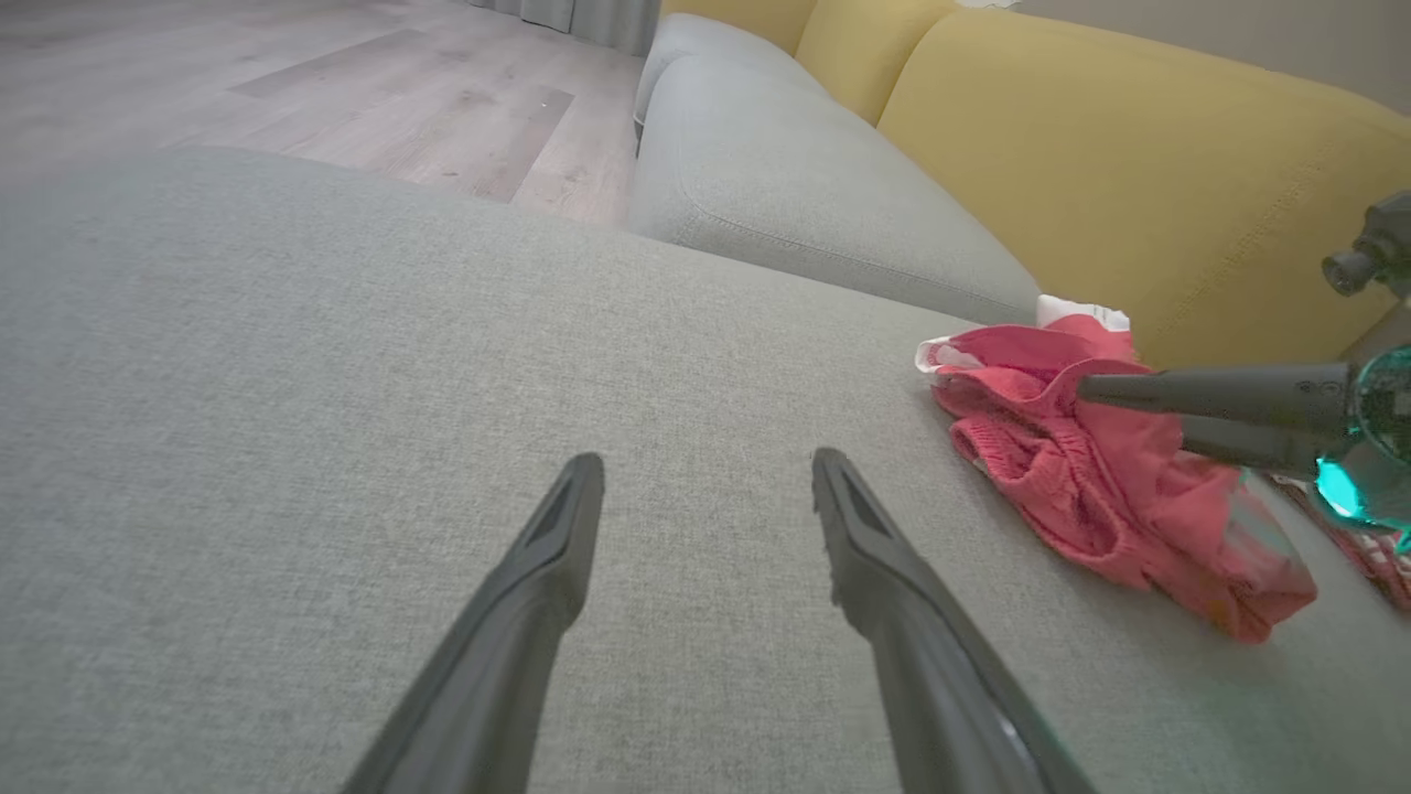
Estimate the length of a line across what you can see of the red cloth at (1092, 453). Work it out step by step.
Actual size: about 18.4 cm
Endpoints: (993, 328), (1240, 639)
Size in the image = sqrt((1240 - 993)^2 + (639 - 328)^2) = 397 px
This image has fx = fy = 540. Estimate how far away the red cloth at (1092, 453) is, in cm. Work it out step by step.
Distance from the camera = focal length * actual size / size in the image = 540 * 18.4 / 397 = 25.0 cm
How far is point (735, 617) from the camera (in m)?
0.179
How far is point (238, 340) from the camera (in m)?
0.204
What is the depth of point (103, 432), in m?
0.162
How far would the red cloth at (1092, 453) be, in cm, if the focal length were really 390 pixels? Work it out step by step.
Distance from the camera = focal length * actual size / size in the image = 390 * 18.4 / 397 = 18.1 cm
